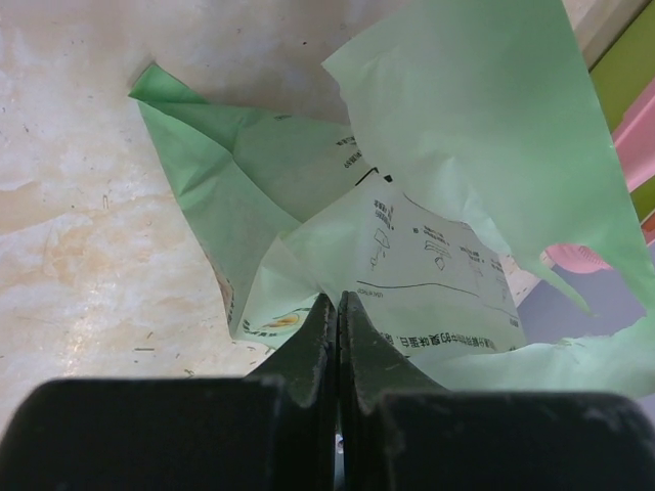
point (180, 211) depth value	280 millimeters
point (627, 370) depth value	204 millimeters
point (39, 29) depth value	185 millimeters
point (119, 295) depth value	297 millimeters
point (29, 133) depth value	208 millimeters
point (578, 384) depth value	199 millimeters
